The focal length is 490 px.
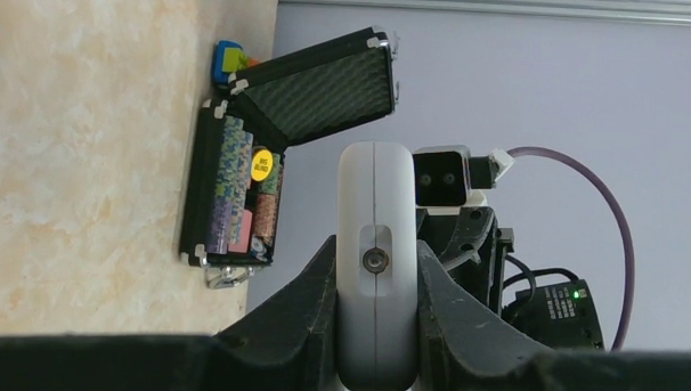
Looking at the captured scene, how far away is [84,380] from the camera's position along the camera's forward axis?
0.111ft

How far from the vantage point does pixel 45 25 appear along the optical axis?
0.366 metres

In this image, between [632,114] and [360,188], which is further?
[632,114]

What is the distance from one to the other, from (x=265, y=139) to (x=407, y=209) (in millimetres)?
699

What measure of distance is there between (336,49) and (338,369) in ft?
1.807

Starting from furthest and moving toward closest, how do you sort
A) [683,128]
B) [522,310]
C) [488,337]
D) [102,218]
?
[683,128] → [102,218] → [522,310] → [488,337]

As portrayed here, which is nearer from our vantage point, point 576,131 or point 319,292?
point 319,292

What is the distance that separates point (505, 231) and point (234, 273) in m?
0.494

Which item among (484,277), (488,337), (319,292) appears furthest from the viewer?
(484,277)

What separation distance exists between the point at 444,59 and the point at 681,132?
45.2cm

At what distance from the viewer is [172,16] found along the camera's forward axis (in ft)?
1.777

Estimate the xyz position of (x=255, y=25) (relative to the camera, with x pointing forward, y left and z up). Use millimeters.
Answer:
(799, 143, 274)

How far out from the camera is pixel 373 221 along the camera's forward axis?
0.343 feet

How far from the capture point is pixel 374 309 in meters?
0.099

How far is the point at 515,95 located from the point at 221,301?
625 mm

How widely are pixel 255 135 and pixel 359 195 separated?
0.657 metres

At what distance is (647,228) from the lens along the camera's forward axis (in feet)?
2.764

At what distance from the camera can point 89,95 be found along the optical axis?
419 mm

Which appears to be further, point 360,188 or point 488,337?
point 360,188

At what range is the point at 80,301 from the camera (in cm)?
43.2

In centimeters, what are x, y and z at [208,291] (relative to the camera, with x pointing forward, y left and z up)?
(69.8, 19.0, -13.3)

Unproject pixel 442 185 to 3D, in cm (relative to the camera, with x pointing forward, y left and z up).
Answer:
(35.4, -7.1, 0.8)

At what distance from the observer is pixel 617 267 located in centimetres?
84.3
